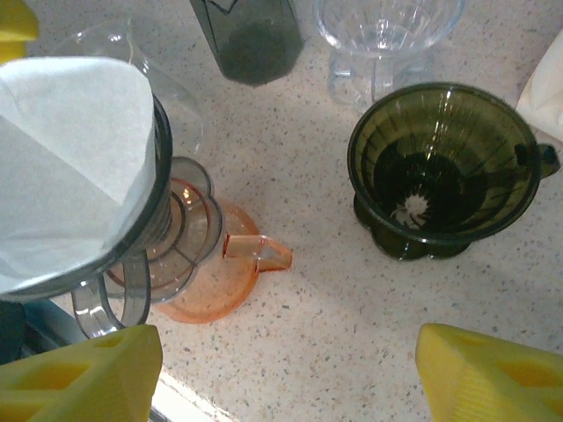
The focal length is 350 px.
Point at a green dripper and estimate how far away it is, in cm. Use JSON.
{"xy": [444, 171], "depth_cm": 25.3}
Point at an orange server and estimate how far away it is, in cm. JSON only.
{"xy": [220, 281], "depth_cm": 27.7}
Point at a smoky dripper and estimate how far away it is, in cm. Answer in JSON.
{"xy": [157, 188], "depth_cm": 13.0}
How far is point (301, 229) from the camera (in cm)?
28.8
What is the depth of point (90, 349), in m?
0.076
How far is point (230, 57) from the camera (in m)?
0.335
